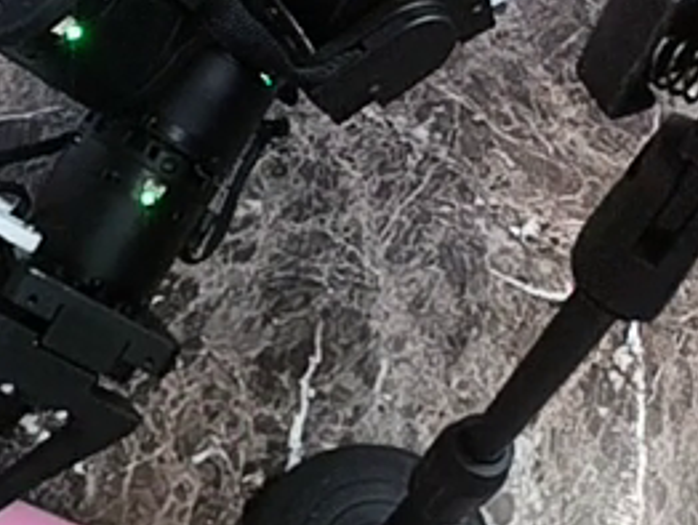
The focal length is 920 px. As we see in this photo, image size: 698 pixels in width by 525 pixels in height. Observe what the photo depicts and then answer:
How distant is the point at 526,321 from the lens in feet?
1.505

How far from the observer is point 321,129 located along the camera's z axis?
50.0 cm

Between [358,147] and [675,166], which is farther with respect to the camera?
[358,147]

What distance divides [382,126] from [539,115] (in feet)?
0.329

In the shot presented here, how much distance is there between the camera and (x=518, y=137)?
52.5 cm

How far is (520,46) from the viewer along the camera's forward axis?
1.864ft

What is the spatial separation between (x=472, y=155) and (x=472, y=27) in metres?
0.196

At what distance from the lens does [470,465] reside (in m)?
0.248

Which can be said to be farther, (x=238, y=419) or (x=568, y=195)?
(x=568, y=195)

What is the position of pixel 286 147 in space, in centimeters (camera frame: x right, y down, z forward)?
(-3.3, -6.1, 48.9)

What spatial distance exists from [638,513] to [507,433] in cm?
21.6

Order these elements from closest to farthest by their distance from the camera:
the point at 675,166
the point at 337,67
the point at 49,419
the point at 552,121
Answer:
the point at 675,166, the point at 337,67, the point at 49,419, the point at 552,121

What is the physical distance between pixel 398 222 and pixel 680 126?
13.90 inches

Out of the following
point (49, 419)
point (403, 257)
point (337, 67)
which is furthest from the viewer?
point (403, 257)

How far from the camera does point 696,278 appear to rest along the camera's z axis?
0.495 metres

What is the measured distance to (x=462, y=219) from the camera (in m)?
0.485

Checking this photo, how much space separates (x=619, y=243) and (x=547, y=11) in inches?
19.28

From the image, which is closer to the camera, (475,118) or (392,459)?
(392,459)

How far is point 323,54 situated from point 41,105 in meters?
0.246

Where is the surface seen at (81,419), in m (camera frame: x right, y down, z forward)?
(-0.088, 0.052, 0.291)

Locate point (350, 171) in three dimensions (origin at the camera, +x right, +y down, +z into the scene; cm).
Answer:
(0.1, -4.8, 48.8)

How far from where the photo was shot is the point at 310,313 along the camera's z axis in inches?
17.23

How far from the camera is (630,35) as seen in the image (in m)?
0.116
